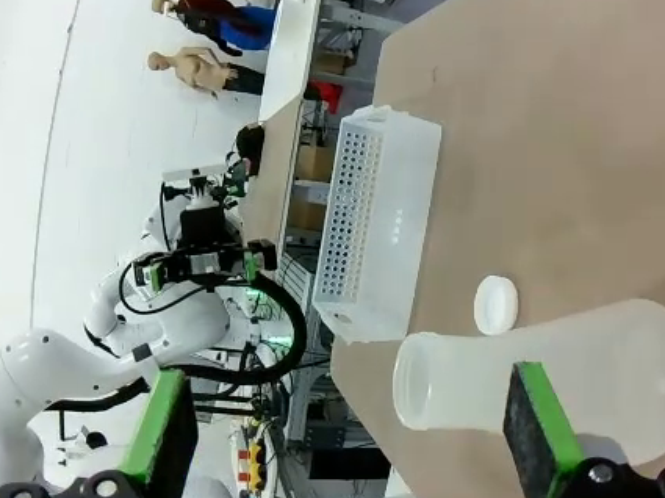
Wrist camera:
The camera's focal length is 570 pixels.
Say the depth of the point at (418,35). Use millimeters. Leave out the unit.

762

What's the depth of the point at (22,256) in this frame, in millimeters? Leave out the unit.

3849

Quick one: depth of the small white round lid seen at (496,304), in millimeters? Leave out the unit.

490

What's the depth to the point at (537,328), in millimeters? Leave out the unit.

287

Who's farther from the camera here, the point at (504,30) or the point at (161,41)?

point at (161,41)

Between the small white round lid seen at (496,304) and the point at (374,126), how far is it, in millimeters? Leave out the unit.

383

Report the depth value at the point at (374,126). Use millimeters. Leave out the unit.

789

